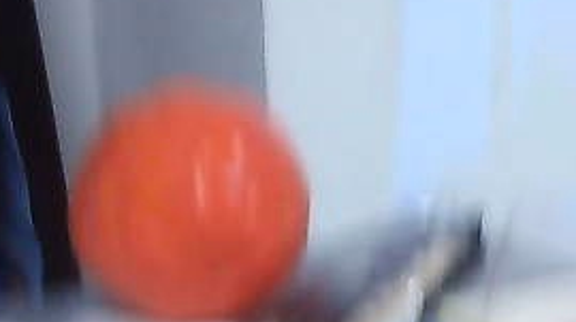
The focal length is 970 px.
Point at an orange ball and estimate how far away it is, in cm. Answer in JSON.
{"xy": [188, 192], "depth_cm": 28.6}
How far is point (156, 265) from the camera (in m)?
0.291
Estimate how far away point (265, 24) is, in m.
0.534
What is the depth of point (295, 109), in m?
0.563
